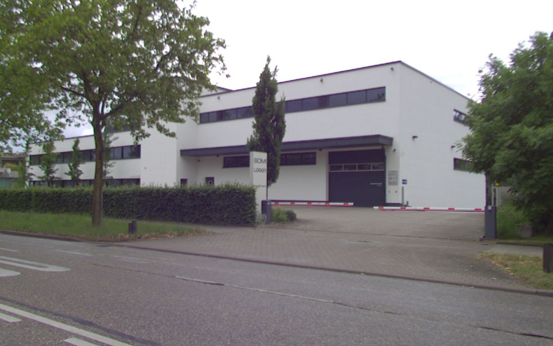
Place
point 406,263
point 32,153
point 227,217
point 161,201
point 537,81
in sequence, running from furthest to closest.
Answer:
point 32,153 > point 161,201 > point 227,217 > point 537,81 > point 406,263

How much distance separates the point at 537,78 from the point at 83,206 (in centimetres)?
2213

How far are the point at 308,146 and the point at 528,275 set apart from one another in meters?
23.4

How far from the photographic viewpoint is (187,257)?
39.7ft

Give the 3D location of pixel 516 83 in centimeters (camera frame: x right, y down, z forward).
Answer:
(857, -313, 1808)

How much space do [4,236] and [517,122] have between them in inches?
755

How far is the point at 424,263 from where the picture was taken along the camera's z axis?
1107cm

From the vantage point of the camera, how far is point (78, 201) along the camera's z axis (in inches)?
1029

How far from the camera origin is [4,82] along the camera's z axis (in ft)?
61.6

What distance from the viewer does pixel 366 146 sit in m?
32.1

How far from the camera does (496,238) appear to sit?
15235 millimetres

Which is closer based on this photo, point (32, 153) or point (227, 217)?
point (227, 217)

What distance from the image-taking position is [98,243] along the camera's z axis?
15283mm

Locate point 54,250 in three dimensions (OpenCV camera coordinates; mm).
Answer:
(-6196, 2116, 12636)

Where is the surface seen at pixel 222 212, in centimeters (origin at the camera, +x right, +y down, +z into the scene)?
(-237, 164, 2026)

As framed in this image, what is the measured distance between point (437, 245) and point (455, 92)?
96.4 feet

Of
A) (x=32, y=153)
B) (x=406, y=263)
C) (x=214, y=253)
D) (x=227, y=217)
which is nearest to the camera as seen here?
(x=406, y=263)

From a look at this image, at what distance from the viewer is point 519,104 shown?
49.5 feet

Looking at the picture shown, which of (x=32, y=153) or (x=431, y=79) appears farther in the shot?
(x=32, y=153)

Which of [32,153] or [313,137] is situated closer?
[313,137]

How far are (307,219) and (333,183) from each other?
33.9 ft

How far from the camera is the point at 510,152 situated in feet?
46.1

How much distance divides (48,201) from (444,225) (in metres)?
22.6
